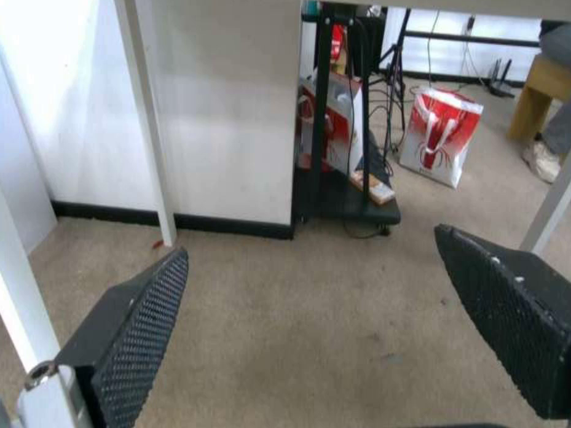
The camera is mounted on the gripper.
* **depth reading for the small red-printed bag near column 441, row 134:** 53.8 inches
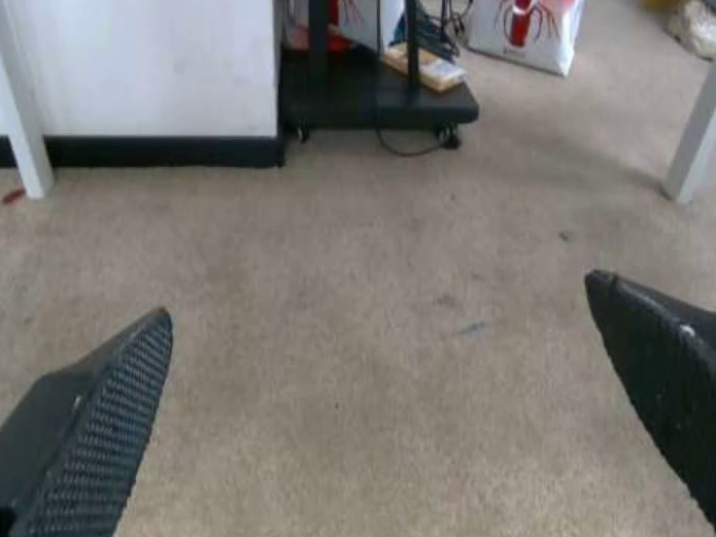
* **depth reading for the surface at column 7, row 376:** 23.5 inches
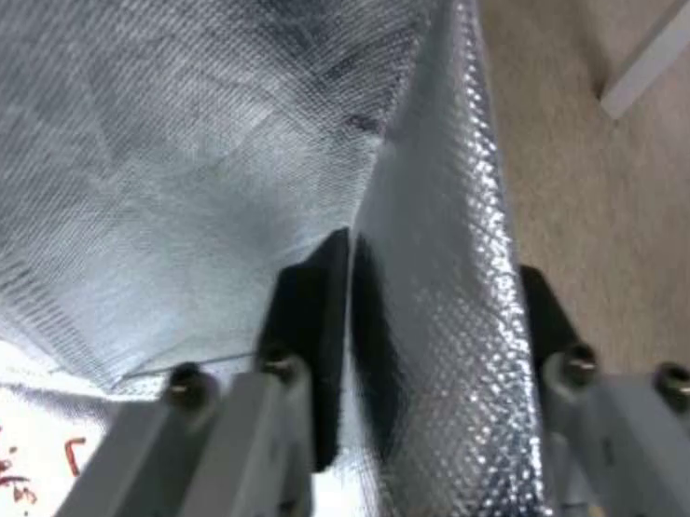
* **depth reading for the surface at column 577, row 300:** 17.3 inches
